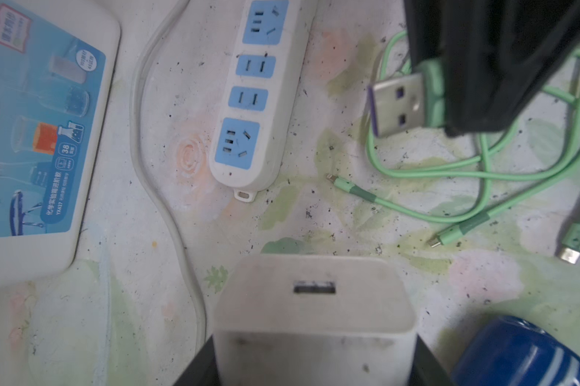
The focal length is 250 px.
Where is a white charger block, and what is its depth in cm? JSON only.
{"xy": [314, 333], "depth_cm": 5.9}
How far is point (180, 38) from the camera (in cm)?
26.1
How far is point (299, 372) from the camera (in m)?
0.064
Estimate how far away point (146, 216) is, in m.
0.252
